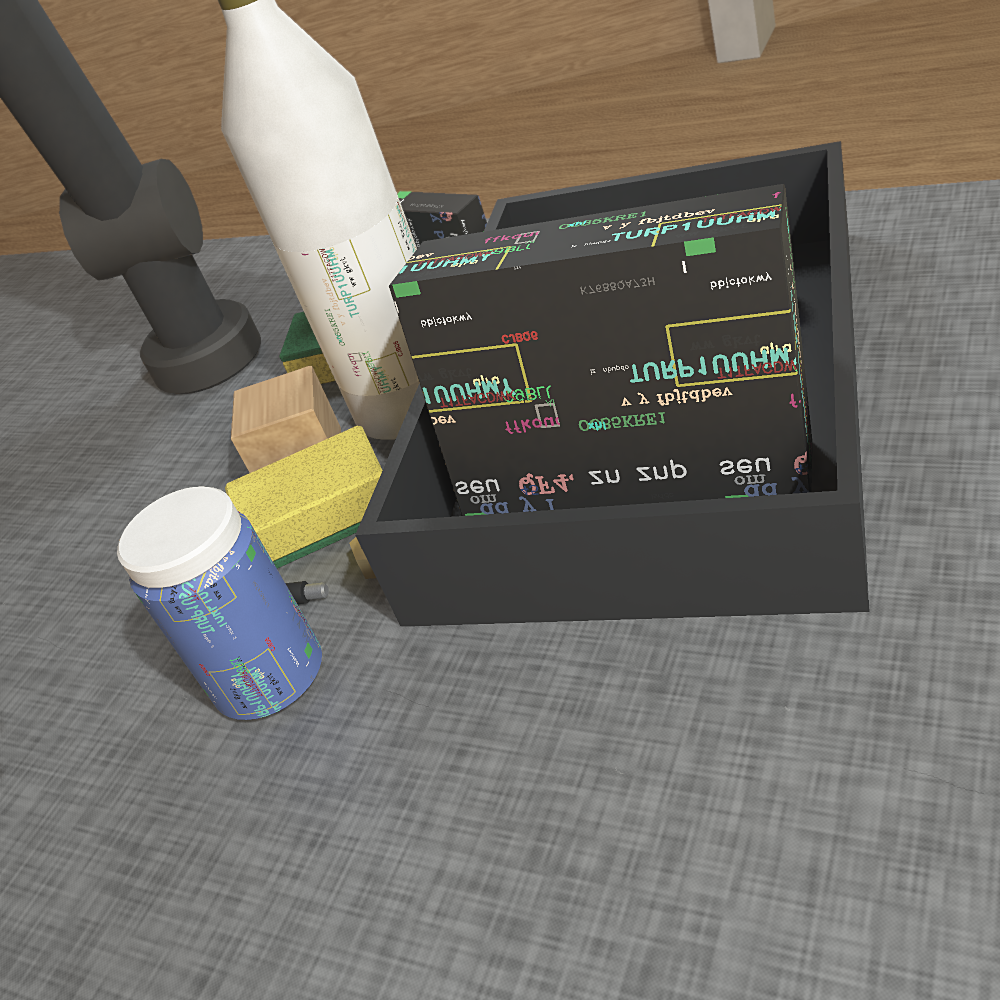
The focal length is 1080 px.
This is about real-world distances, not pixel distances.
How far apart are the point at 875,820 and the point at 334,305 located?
45.0cm

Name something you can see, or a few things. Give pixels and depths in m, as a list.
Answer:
- sponge (309, 495): 0.694 m
- cube (281, 418): 0.728 m

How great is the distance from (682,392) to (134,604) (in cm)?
38.9

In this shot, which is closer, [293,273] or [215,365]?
[293,273]

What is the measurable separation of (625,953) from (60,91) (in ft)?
2.169

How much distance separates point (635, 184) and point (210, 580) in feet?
1.509

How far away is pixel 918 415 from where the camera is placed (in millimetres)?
645

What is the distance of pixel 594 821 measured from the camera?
500 millimetres

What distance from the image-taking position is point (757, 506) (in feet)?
1.695

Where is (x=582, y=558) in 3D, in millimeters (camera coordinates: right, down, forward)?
(43, 30, 562)

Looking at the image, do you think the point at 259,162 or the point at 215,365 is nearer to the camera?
the point at 259,162

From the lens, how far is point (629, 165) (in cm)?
268.0

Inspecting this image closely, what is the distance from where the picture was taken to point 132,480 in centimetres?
83.6

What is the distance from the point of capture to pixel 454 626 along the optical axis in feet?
2.035

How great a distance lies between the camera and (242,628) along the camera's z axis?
0.562 meters

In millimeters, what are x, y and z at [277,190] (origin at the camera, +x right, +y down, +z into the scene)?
(-136, -189, 659)

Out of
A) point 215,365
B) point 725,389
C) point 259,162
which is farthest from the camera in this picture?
point 215,365

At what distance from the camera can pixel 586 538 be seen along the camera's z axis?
552mm
